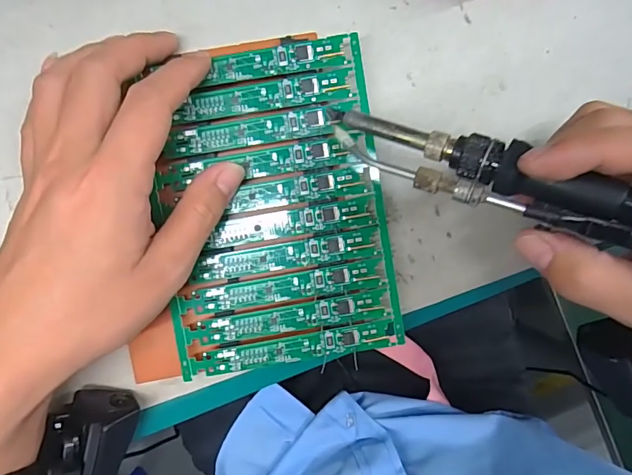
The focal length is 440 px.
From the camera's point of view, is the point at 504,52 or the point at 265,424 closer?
the point at 504,52

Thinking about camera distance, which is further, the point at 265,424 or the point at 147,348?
the point at 265,424

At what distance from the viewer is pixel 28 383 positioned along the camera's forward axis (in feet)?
0.575

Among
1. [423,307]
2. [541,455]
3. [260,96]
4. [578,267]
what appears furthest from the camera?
[541,455]

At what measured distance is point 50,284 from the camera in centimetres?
17.4

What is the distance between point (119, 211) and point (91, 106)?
5.1 centimetres

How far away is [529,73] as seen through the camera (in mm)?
249

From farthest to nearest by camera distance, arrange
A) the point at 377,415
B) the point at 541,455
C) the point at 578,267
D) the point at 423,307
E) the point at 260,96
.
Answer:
the point at 377,415, the point at 541,455, the point at 423,307, the point at 260,96, the point at 578,267

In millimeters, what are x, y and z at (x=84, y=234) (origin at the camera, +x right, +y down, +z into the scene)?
(-93, -1, 175)

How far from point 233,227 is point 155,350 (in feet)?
0.276

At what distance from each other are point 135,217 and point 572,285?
0.593 feet

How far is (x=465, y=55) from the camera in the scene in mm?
247

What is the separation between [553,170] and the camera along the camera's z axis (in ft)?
0.544

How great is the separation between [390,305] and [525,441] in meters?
0.194

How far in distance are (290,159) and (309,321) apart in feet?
0.286

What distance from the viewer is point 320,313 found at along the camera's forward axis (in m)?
0.237

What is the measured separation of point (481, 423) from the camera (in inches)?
14.40

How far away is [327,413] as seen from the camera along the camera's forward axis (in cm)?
40.2

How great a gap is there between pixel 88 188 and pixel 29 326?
0.192 feet

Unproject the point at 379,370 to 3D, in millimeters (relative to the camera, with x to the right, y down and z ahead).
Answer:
(63, 133, 439)

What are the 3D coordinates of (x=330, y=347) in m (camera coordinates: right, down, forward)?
(0.008, 0.060, 0.238)

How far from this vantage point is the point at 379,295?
23.7 cm

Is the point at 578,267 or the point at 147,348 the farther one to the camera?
the point at 147,348
